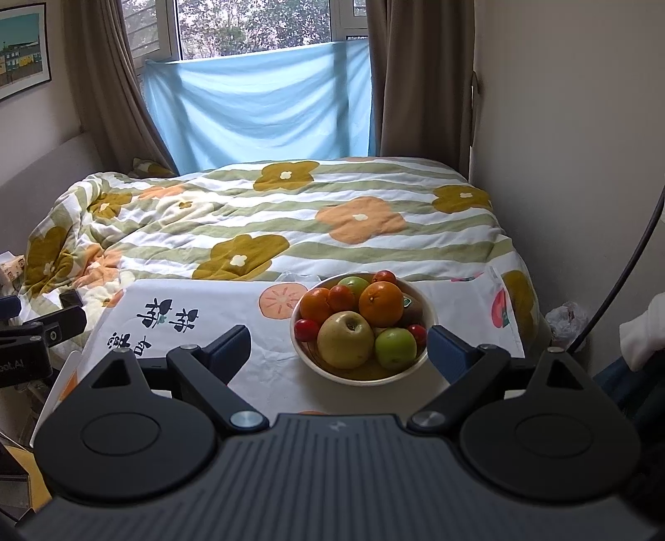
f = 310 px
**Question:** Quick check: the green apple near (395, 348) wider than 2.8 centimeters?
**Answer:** yes

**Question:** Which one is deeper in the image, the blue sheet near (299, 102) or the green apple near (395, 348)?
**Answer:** blue sheet

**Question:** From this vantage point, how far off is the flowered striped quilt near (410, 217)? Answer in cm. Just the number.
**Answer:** 102.9

